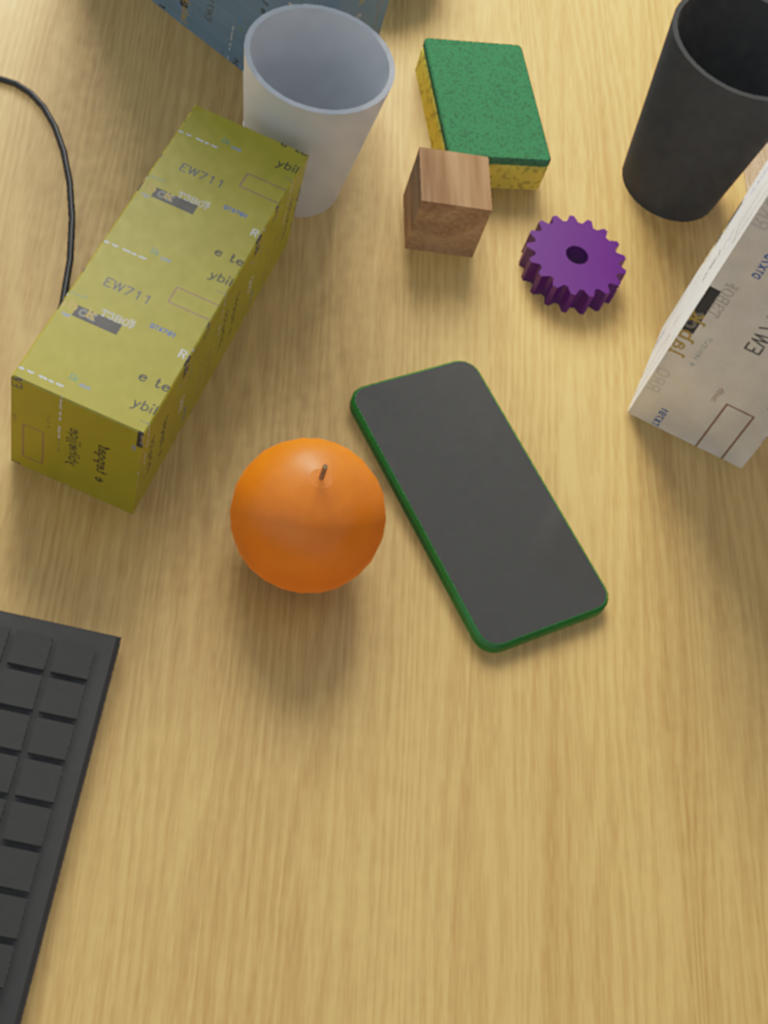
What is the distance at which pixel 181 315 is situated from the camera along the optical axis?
0.67 m

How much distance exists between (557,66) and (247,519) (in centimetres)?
43.7

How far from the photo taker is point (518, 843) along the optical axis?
65.2 centimetres

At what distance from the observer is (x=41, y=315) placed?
2.427ft

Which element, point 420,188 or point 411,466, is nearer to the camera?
point 411,466

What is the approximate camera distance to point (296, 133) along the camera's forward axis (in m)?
0.74

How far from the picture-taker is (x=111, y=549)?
0.68 meters

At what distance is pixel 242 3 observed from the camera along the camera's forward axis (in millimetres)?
824

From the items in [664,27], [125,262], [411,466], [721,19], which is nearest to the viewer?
[125,262]

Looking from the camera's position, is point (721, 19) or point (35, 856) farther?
point (721, 19)

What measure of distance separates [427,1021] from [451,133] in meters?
0.49

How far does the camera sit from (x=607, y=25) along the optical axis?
95.8 cm

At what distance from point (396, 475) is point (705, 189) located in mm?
279

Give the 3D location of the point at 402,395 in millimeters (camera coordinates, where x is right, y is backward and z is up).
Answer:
(10, -755, 61)

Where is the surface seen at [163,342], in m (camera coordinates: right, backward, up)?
(-0.101, -0.660, 0.078)

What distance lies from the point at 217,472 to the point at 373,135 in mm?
261

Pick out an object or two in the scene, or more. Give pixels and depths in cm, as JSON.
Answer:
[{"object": "phone", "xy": [478, 505], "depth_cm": 73.0}, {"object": "sponge", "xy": [484, 108], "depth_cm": 85.2}]

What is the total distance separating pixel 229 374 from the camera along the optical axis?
74.7cm
